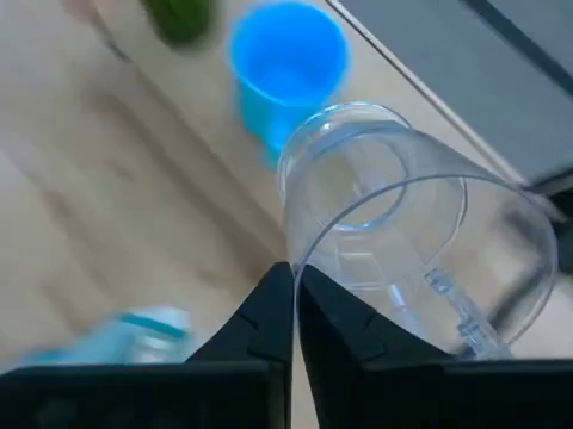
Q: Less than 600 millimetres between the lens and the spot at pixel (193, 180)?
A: Yes.
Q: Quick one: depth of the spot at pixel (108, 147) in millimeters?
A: Looks like 411 millimetres.
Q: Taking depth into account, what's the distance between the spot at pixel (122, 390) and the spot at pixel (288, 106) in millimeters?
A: 273 millimetres
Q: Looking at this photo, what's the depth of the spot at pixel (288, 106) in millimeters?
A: That's 288 millimetres.
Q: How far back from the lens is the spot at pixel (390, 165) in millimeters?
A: Roughly 188 millimetres.
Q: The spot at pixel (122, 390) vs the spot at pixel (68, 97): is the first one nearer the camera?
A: Yes.
